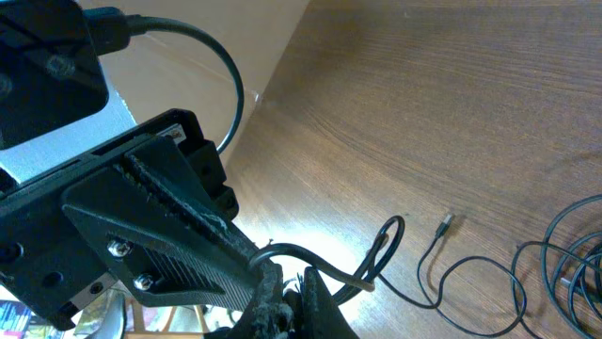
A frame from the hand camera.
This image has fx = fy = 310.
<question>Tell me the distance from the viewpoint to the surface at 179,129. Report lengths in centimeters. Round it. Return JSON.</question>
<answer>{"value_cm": 16}</answer>
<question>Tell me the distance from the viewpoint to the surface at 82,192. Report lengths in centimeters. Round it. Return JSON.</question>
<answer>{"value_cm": 11}</answer>
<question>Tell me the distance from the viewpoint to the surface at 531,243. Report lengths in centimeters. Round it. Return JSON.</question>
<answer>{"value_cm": 31}</answer>
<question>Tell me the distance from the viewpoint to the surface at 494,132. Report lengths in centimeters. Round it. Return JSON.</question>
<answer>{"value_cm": 37}</answer>
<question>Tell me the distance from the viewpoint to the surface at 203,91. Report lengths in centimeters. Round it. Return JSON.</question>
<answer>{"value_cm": 79}</answer>
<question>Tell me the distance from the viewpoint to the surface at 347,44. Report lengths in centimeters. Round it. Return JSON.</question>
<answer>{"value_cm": 64}</answer>
